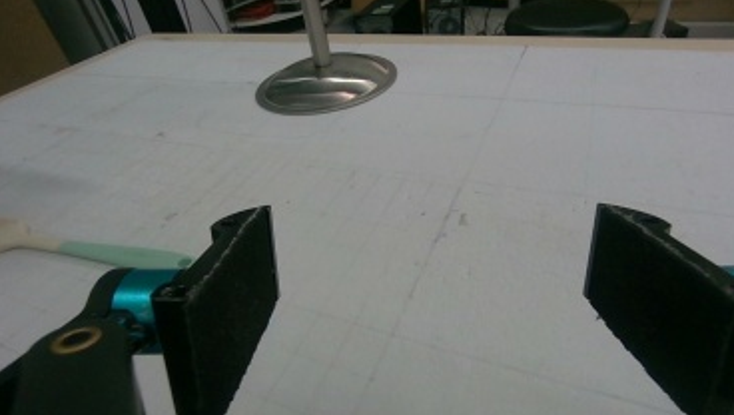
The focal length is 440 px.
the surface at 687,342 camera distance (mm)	69
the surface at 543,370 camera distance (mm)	177
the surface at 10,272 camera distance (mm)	285
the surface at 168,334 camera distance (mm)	65
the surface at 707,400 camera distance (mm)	65
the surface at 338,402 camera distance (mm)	181
